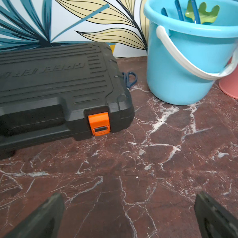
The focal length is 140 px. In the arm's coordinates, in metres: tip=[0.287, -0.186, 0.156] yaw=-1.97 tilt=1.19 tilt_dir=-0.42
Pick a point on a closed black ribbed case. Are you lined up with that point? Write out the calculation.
Closed black ribbed case: at (28, 82)
Going straight down, the gripper lands at: (122, 225)
Error right in the picture ≈ -0.204 m
Error up in the picture ≈ 0.216 m
Picture right, in the arm's axes = (cos(yaw), sin(yaw)) = (cos(-1.97), sin(-1.97)) = (-0.389, -0.921)
Picture up, in the arm's axes = (-sin(yaw), cos(yaw)) = (0.921, -0.389)
Move = error right · picture right + error up · picture up = -0.204 · (-0.389, -0.921) + 0.216 · (0.921, -0.389) = (0.278, 0.104) m
New position = tip + move = (0.287, -0.186) + (0.278, 0.104) = (0.565, -0.082) m
Distance to move = √(0.278² + 0.104²) = 0.297 m
Lined up (within 0.02 m)? 0.297 ≥ 0.02, so no
